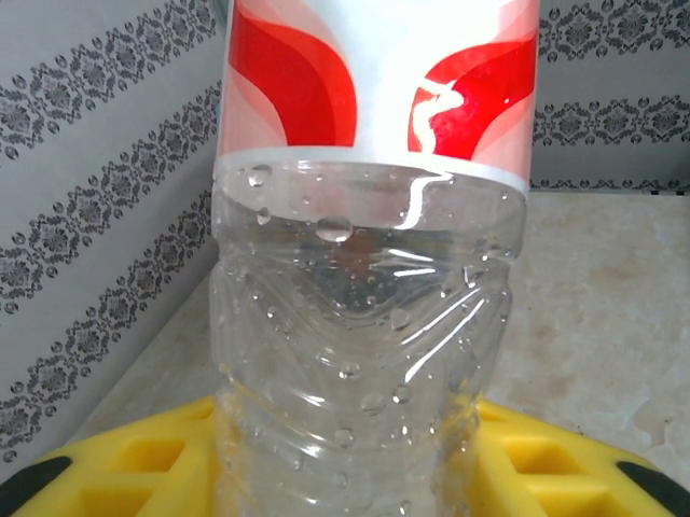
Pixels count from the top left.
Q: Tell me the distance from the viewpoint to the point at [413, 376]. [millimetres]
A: I'd estimate 70 millimetres.
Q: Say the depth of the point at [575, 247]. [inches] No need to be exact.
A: Depth: 22 inches.
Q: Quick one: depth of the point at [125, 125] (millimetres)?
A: Estimated at 598 millimetres.
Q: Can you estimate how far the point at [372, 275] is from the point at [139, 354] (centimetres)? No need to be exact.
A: About 67 centimetres.
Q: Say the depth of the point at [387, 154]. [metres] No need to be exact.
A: Close to 0.06 metres.
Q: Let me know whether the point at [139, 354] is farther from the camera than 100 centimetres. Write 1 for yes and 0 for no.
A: 0
